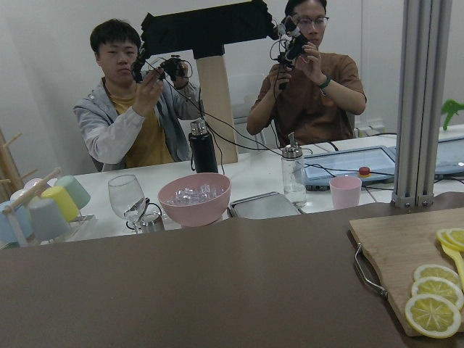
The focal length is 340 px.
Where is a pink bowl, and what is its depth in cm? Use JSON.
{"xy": [200, 214], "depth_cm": 82.2}
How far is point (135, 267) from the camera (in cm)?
60.1
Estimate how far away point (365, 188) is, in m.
0.94
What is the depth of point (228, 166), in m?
1.26
